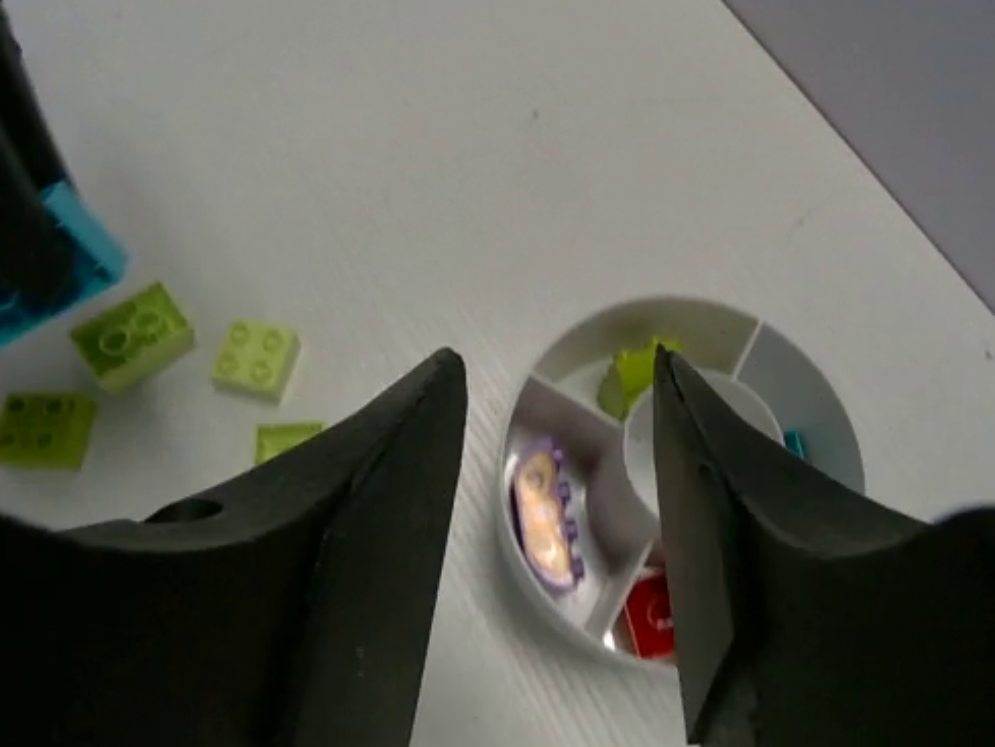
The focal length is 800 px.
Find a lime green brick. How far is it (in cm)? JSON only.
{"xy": [141, 334], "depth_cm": 37.8}
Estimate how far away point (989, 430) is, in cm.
44.4
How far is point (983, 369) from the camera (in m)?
0.46
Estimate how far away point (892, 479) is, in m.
0.42
